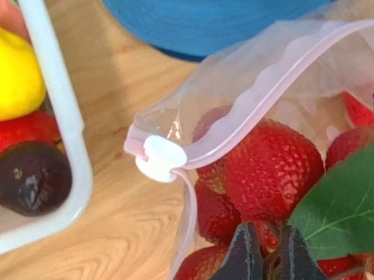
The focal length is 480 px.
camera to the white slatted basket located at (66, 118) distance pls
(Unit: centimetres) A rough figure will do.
35
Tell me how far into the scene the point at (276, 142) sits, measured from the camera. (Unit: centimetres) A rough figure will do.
16
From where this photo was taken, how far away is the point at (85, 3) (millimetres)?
469
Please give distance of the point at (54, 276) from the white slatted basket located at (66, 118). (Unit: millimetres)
178
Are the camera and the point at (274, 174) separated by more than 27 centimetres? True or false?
False.
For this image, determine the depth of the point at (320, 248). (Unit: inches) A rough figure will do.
6
